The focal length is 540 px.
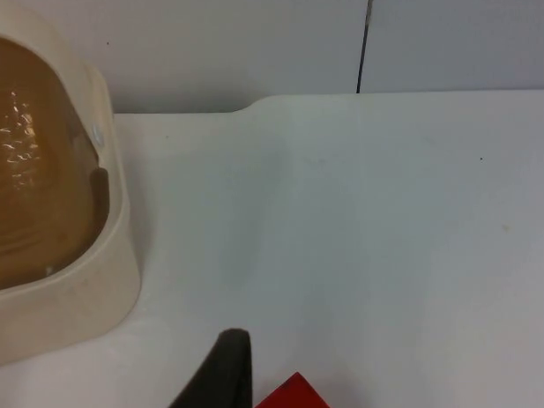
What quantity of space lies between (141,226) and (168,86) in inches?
8.07

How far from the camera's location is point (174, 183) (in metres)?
0.600

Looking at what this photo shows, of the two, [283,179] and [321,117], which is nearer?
[283,179]

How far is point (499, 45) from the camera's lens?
2.067 feet

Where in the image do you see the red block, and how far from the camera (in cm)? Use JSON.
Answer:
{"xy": [294, 399], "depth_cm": 40.3}

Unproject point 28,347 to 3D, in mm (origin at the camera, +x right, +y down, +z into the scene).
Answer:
(-206, 122, 457)

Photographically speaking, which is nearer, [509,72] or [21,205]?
[21,205]

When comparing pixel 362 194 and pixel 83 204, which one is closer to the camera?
pixel 83 204

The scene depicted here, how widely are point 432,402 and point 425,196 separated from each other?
0.222 metres

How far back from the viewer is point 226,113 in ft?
2.197

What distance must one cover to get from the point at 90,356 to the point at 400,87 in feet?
1.555

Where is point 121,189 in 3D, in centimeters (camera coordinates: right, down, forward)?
(-11.8, -1.2, 42.2)

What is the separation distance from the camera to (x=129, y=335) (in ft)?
1.608

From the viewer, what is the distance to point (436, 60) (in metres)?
0.646

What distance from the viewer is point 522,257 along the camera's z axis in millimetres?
530

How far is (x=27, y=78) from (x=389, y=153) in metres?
0.390

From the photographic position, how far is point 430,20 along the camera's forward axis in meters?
0.602

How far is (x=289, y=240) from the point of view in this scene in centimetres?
55.0
